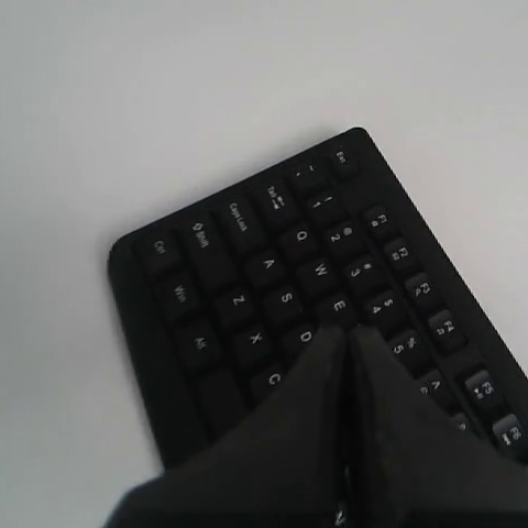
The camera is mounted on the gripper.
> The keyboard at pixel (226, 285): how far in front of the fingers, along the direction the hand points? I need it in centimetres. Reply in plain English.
Projected onto the approach axis, the distance from the fingertips to the keyboard comes to 12cm.
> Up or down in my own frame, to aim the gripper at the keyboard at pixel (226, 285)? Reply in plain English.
To aim directly at the keyboard at pixel (226, 285), the end effector must shift, in its own frame, down.
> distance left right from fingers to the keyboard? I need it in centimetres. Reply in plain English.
The lateral offset of the keyboard from the gripper fingertips is 5cm left.
